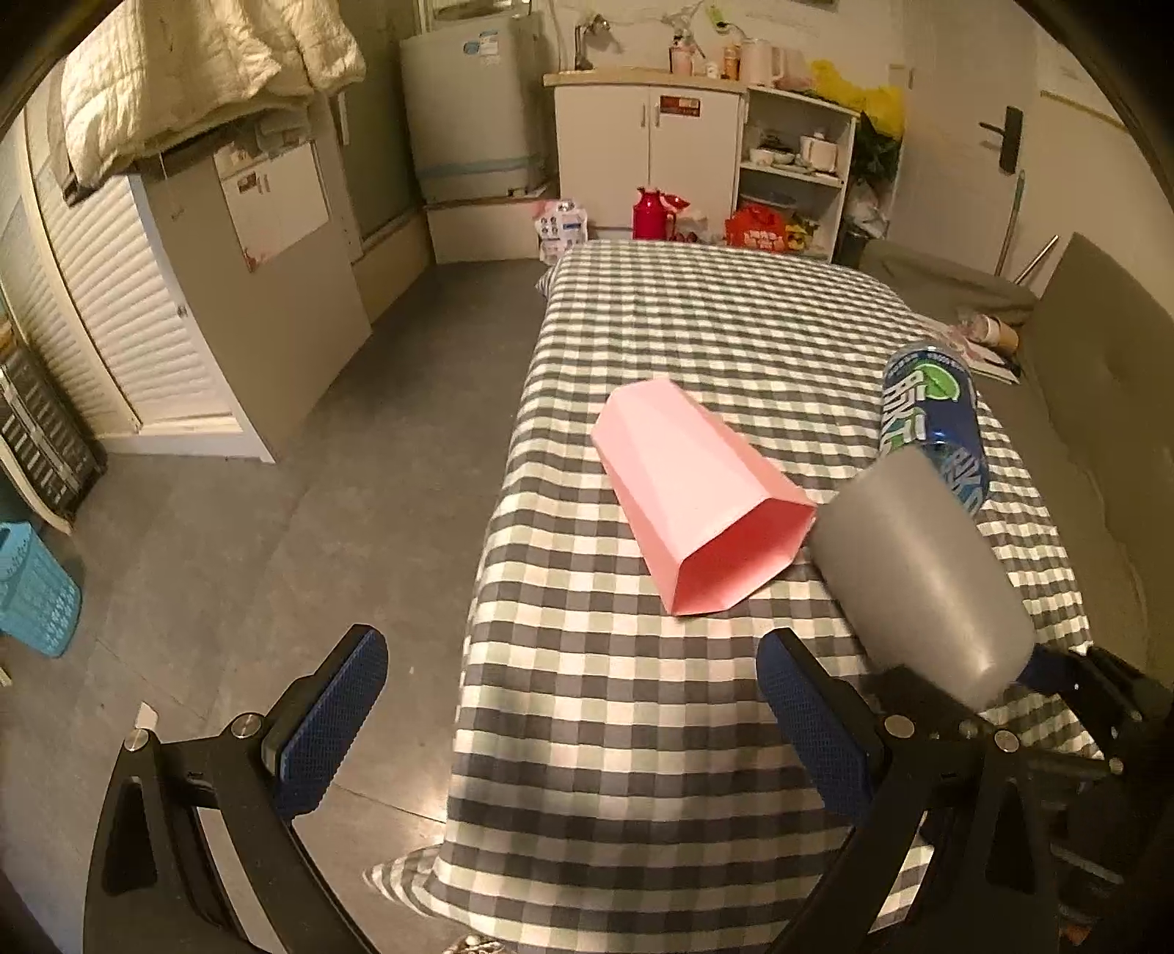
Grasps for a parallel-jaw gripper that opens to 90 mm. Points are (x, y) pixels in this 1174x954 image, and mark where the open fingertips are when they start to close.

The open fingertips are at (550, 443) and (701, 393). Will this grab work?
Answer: No

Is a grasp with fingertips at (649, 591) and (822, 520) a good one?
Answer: Yes

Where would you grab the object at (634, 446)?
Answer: [[581, 503], [764, 451]]

